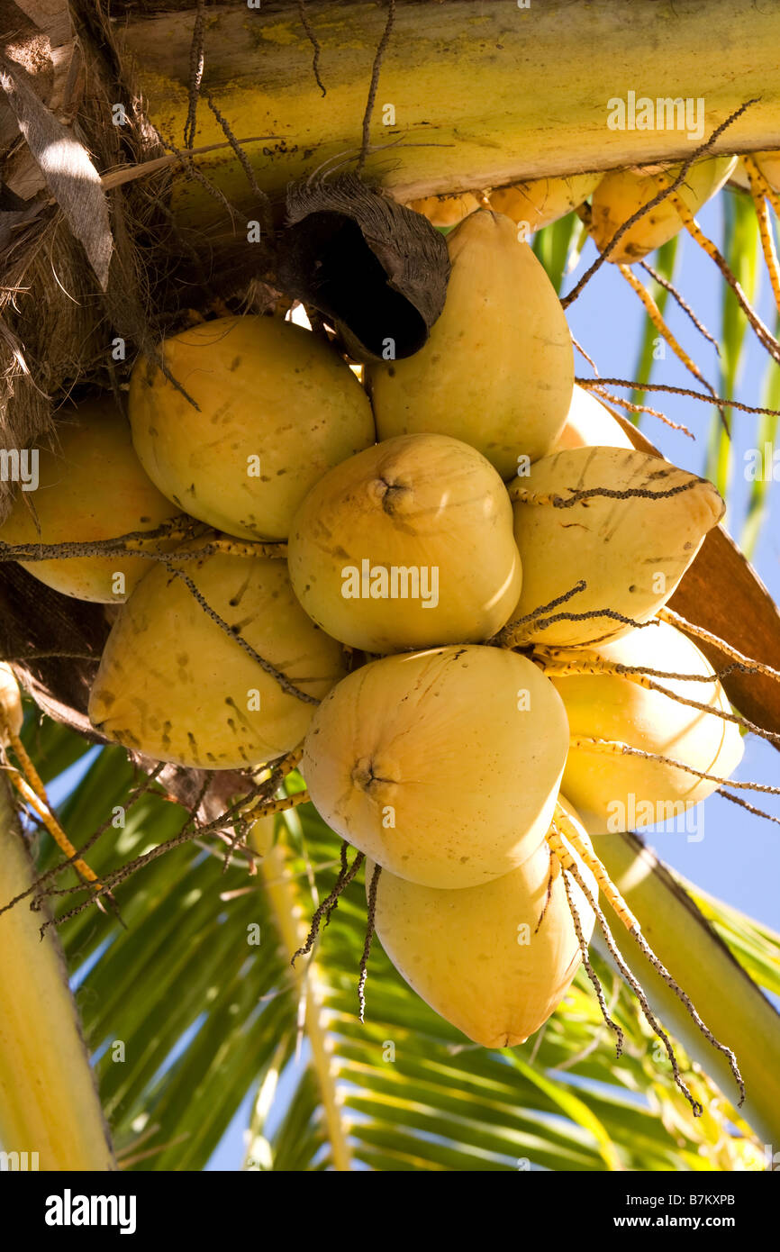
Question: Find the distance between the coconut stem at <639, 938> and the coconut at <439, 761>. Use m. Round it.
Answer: 0.2 m

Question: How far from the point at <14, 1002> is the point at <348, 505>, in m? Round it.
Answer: 0.6 m

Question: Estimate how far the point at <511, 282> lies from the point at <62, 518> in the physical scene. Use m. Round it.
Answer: 0.4 m

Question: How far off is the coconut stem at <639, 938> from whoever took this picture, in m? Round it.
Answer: 1.3 m

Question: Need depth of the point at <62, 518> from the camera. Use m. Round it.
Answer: 1.4 m

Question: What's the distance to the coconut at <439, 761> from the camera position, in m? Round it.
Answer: 1.2 m

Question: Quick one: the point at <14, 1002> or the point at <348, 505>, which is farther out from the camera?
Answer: The point at <14, 1002>

